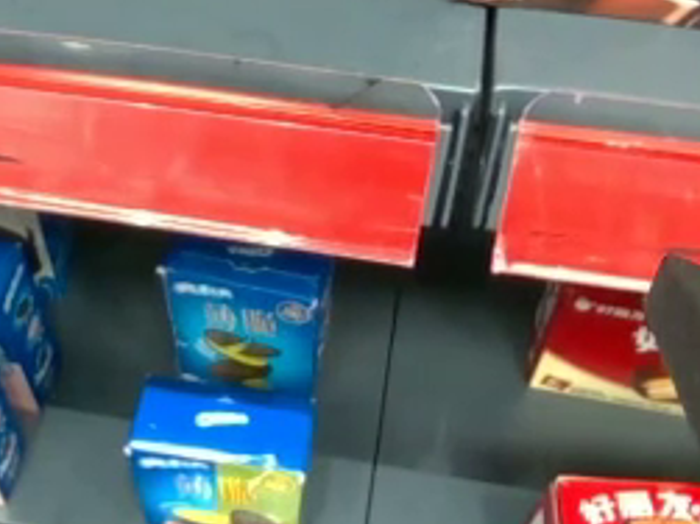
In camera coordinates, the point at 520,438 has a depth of 25.0in.
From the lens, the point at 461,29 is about 9.7in away.
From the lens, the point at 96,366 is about 25.7in away.
